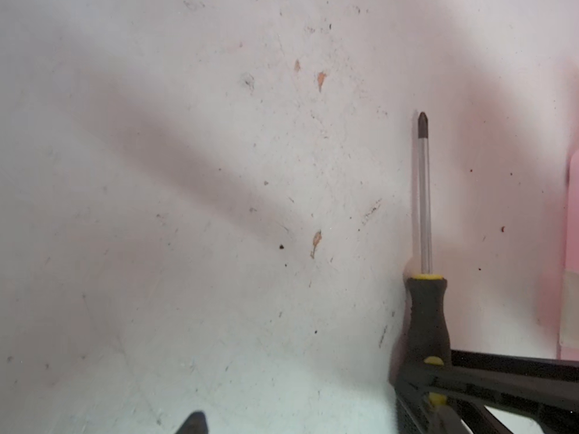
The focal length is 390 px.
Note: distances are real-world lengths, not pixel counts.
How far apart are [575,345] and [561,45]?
0.738 ft

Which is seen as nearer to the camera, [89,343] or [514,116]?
[89,343]

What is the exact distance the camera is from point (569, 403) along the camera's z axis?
115 millimetres

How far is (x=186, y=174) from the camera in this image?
0.131 meters

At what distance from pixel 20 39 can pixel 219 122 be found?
0.188ft

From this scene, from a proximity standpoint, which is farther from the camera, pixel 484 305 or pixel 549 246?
pixel 549 246

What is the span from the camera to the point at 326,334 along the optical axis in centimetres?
16.1

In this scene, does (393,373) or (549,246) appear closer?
(393,373)

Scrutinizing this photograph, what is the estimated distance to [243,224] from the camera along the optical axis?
0.142 metres

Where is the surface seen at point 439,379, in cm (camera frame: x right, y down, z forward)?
(6.3, 6.3, 15.9)

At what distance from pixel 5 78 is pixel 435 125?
18.4 centimetres

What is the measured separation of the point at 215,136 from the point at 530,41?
0.866ft

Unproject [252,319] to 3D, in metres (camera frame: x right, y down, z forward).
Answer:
(-0.013, 0.035, 0.143)

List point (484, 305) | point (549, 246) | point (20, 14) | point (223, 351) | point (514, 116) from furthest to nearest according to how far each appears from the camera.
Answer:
1. point (549, 246)
2. point (514, 116)
3. point (484, 305)
4. point (223, 351)
5. point (20, 14)

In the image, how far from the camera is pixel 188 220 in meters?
0.131

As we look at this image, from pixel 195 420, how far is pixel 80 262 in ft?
0.176

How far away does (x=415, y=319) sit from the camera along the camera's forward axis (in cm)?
17.8

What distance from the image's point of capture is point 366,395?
17.3cm

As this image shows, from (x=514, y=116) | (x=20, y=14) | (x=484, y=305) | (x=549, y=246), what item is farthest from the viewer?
(x=549, y=246)

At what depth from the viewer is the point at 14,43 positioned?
4.22 inches

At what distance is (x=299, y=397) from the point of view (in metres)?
0.153

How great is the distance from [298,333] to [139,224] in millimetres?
70

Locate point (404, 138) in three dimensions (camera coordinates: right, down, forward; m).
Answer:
(0.059, -0.037, 0.192)
